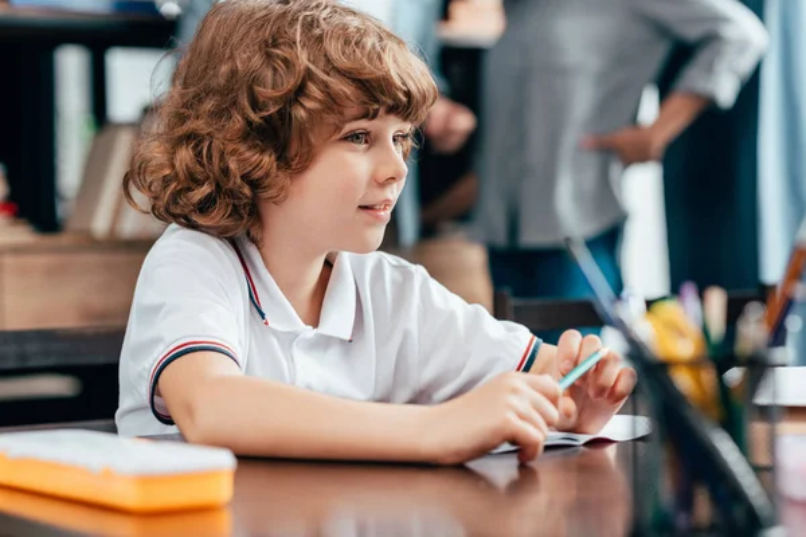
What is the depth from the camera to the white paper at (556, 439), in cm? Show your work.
Opposite edges: (497, 447), (651, 430)
Physical size parallel to the image plane: about 11.3 cm
Size in the image = sqrt((651 - 497)^2 + (447 - 430)^2) = 155 px
Focal length: about 1980 px
Depth = focal length * physical size / size in the image = 1980 * 11.3 / 155 = 144.3 cm
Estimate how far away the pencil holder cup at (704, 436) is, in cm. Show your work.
Opposite edges: (639, 354), (749, 535)
Physical size parallel to the image plane: about 11.5 cm
Size in the image = sqrt((749 - 639)^2 + (535 - 354)^2) = 212 px
Depth = focal length * physical size / size in the image = 1980 * 11.5 / 212 = 107.4 cm
